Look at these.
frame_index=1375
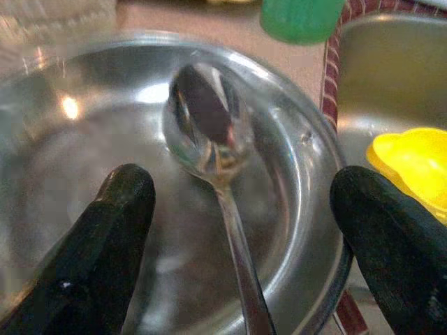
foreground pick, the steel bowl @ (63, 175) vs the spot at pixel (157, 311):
the spot at pixel (157, 311)
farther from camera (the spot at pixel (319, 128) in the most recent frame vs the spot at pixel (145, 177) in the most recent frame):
the spot at pixel (319, 128) in the most recent frame
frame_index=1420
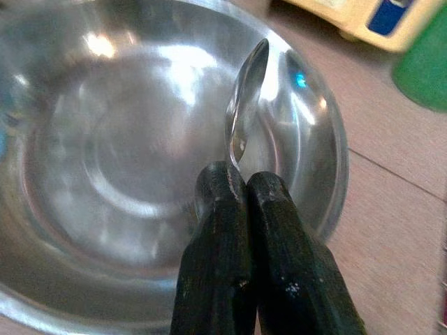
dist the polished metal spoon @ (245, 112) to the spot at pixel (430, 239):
0.125 m
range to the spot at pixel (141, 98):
0.164 m
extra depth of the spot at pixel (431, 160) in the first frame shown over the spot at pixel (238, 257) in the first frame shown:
0.211 m
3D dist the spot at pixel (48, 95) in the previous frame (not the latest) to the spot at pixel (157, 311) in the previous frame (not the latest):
0.117 m
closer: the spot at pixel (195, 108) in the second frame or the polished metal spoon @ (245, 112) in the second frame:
the polished metal spoon @ (245, 112) in the second frame
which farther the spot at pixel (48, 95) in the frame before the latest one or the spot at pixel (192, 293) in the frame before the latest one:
the spot at pixel (48, 95) in the frame before the latest one
